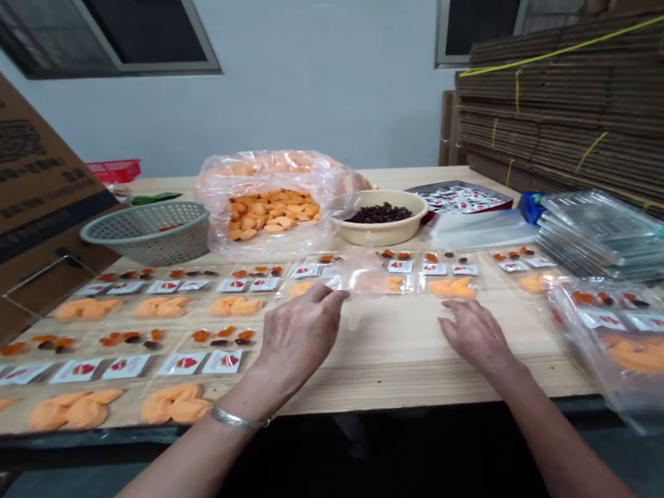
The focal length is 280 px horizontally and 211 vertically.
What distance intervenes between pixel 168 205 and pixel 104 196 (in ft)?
0.37

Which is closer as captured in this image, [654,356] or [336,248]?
[654,356]

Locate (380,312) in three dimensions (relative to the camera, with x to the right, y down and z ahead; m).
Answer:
(0.083, 0.144, 0.467)

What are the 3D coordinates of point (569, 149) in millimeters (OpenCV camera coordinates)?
(592, -340, 628)

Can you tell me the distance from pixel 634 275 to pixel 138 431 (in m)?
0.75

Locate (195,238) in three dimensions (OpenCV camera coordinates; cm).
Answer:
(-28.7, -2.6, 71.6)

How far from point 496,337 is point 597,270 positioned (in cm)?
30.1

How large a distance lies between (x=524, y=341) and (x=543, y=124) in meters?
0.76

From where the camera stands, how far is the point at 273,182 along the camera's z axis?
0.73 metres

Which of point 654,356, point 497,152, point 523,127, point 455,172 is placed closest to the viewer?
point 654,356

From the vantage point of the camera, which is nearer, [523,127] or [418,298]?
[418,298]

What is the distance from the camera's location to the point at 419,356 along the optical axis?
0.37 meters

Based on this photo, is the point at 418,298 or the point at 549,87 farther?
the point at 549,87

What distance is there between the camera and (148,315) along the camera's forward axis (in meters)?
0.56

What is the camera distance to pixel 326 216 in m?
0.62

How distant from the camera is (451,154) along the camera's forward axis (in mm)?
1818

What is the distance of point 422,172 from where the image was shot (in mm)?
1276

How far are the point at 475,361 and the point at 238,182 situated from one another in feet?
2.25

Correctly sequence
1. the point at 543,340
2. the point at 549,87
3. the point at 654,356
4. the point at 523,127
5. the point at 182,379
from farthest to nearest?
the point at 523,127 > the point at 549,87 > the point at 182,379 > the point at 543,340 > the point at 654,356

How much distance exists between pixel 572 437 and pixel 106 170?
179.7 centimetres

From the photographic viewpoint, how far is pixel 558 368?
30.2cm

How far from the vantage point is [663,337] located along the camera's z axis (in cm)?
24.7

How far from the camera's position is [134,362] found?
1.469 feet
